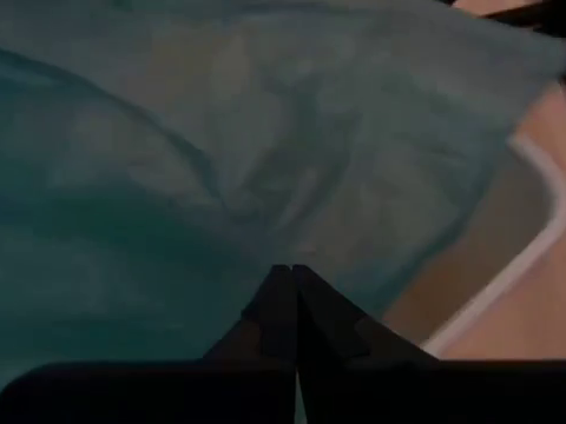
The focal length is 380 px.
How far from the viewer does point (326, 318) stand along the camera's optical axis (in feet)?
0.243

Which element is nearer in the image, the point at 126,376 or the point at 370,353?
the point at 126,376

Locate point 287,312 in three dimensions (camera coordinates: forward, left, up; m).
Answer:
(0.074, -0.001, -0.020)

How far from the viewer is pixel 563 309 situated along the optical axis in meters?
0.378

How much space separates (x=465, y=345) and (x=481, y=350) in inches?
0.57

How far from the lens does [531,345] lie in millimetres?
369

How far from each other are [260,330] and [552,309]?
41.7cm

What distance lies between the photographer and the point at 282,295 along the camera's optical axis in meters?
0.083

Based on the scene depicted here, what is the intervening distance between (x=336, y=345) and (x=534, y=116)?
549mm

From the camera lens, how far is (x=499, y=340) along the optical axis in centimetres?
37.8

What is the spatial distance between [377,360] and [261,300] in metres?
0.029

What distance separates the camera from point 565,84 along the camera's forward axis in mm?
510

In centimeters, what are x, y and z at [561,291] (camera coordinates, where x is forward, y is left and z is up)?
(38.6, -27.3, -7.8)

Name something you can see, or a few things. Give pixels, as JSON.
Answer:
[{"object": "teal-green bag", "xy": [177, 177]}]

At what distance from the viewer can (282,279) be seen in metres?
0.093

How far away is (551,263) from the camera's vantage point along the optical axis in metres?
0.402
